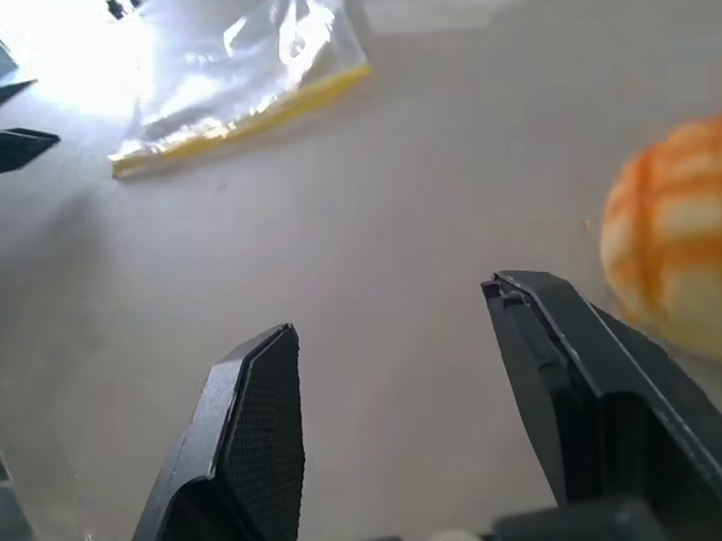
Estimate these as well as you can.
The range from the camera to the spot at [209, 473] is 6 centimetres.
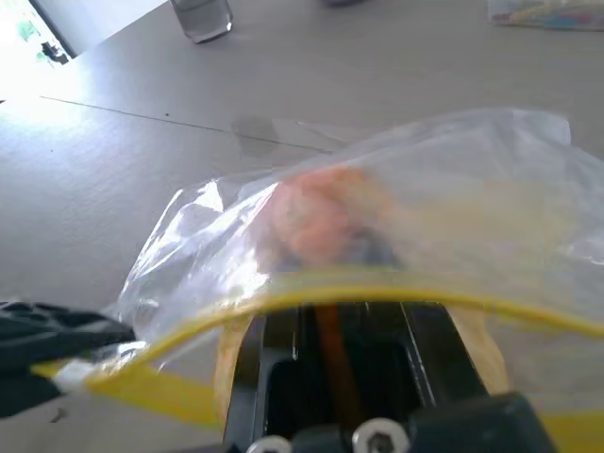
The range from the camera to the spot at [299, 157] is 24 centimetres.
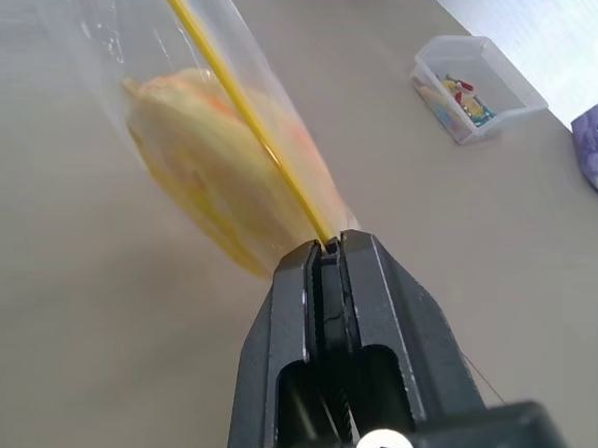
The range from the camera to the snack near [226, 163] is 10 centimetres.
